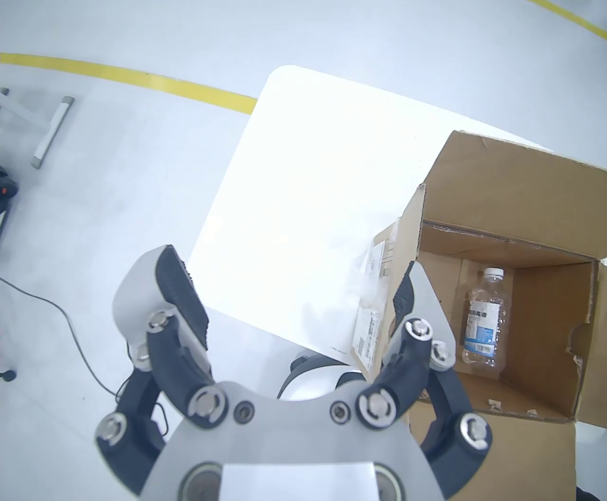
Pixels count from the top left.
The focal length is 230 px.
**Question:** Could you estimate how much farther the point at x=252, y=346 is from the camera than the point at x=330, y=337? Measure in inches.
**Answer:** 22.2

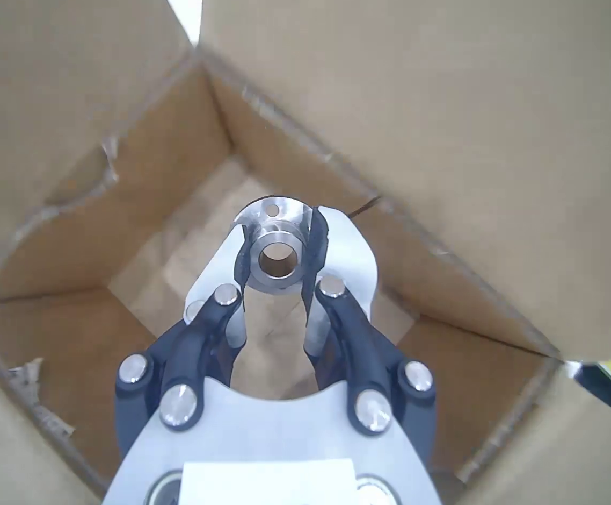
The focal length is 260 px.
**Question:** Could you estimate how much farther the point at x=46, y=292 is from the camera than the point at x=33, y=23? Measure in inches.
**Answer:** 4.2

